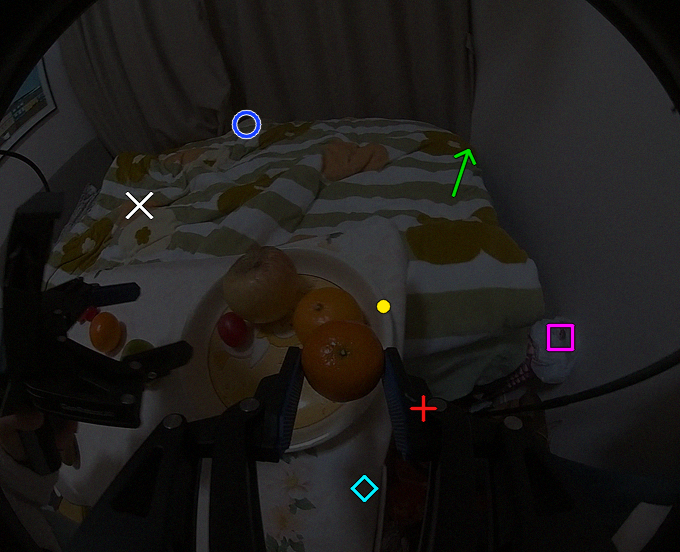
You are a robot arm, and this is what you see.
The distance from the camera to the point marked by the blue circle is 102.1 centimetres.
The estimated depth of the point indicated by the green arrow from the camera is 76.7 centimetres.
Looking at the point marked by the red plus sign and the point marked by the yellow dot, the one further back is the point marked by the yellow dot.
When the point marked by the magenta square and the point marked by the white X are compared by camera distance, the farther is the point marked by the white X.
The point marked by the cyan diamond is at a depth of 15.6 centimetres.
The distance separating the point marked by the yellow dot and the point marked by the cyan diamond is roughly 15.2 centimetres.
